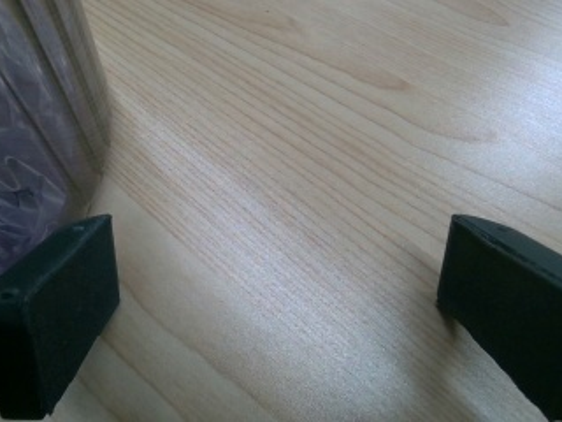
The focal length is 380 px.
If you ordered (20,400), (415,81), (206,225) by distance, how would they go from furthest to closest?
(415,81), (206,225), (20,400)

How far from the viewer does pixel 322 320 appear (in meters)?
0.098

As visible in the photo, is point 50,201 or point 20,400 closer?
point 20,400

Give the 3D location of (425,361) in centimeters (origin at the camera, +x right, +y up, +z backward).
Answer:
(3.5, -3.6, -9.6)

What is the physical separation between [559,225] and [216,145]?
103mm

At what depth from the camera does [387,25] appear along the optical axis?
154 millimetres

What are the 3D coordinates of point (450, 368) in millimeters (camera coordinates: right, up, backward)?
(40, -38, -95)

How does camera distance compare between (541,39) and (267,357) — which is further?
(541,39)

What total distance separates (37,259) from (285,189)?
0.229 ft

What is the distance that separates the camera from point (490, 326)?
77 millimetres

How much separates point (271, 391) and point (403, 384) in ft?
0.102

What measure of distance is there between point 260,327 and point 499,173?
0.088 metres

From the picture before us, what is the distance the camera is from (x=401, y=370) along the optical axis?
3.71 inches

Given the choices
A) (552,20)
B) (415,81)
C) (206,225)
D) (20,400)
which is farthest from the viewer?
(552,20)

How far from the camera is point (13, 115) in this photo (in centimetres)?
7.3

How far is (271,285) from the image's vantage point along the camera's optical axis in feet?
0.331

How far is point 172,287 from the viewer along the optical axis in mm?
99

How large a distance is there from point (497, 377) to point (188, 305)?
3.02 inches

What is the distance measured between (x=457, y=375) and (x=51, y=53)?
0.118 meters

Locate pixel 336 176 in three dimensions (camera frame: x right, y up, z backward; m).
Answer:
(0.017, 0.010, -0.119)

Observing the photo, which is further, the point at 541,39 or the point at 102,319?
the point at 541,39

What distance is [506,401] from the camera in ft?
0.305

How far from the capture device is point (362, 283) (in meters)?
0.103
